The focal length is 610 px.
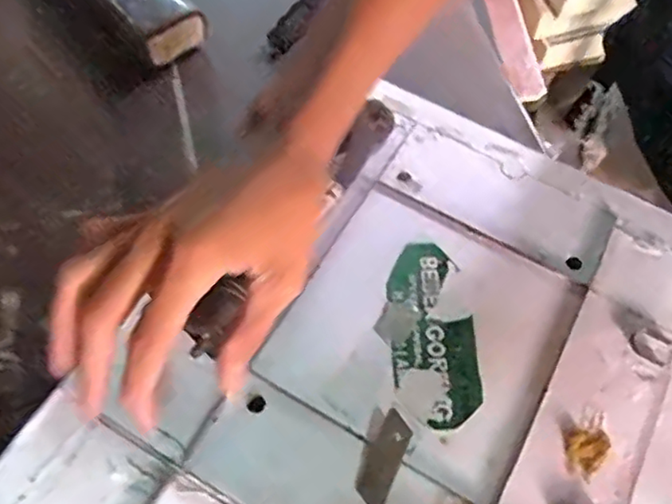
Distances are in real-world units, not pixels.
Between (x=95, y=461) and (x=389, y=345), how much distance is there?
181 mm

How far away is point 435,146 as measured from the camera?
1.498 ft

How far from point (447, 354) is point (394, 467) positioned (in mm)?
77

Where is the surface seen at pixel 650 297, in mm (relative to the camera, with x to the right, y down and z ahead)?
(208, 30, 403)

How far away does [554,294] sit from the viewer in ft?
1.310

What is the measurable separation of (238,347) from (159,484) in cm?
9.8

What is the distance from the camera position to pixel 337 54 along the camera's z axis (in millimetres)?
316

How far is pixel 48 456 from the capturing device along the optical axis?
345 millimetres

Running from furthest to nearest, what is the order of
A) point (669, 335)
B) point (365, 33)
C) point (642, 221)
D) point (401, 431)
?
point (642, 221)
point (669, 335)
point (401, 431)
point (365, 33)

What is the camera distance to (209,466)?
13.61 inches

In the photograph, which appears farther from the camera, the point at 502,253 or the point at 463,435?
the point at 502,253

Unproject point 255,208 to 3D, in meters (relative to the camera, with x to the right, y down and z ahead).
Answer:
(-0.037, -0.020, 0.285)

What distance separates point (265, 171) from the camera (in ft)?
0.949

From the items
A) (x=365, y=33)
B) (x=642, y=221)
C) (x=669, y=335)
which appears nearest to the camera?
(x=365, y=33)

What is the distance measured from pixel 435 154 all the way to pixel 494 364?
162mm

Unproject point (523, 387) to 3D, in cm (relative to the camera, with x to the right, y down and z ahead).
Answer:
(11.4, 8.2, 37.1)

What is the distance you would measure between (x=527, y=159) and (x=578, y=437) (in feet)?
0.659

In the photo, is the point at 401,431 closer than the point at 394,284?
Yes

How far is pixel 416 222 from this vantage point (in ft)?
1.382

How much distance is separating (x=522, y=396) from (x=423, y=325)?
0.238ft

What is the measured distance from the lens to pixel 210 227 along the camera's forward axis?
0.271 meters

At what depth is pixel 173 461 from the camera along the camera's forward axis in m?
0.344

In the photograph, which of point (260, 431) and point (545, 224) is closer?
point (260, 431)
